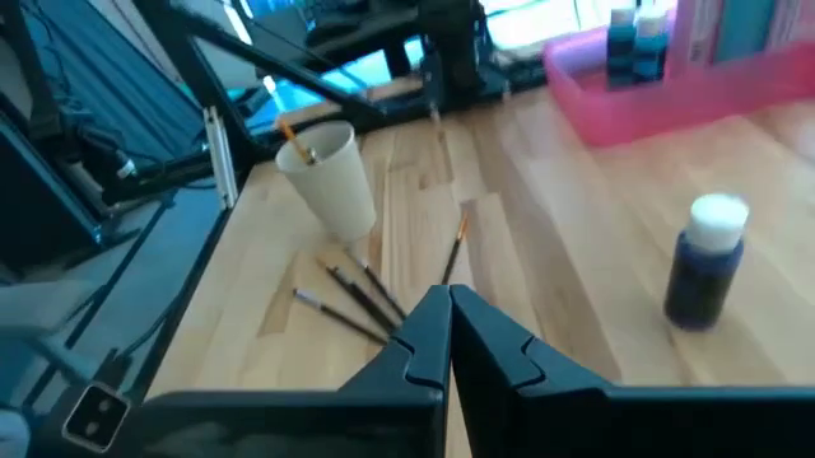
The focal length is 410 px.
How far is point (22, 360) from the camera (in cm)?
164.3
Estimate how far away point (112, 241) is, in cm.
234.4
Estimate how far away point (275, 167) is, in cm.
64.2
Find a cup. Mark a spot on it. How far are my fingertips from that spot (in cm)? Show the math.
Where the fingertips would meet: at (455, 299), depth ~ 10.9 cm
Cup: at (329, 182), depth ~ 39.9 cm
Forward = object depth - fingertip depth = 39.9 - 10.9 = 29.0 cm
Right of the fingertips ~ -9.4 cm
Down from the fingertips ~ -6.3 cm
Distance = sqrt(forward**2 + right**2 + down**2) = sqrt(29.0**2 + (-9.4)**2 + (-6.3)**2) = 31.1 cm
